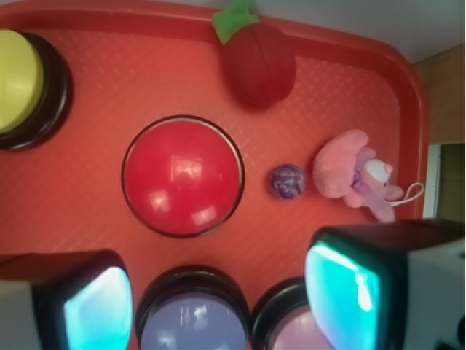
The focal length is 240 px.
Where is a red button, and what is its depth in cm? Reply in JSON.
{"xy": [183, 171], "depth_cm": 14.1}
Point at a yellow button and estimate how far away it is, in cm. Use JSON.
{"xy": [22, 68], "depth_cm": 14.1}
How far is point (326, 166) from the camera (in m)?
0.165
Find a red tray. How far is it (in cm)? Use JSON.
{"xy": [143, 60], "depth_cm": 17.6}
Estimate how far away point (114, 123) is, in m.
0.174
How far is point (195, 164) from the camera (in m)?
0.142
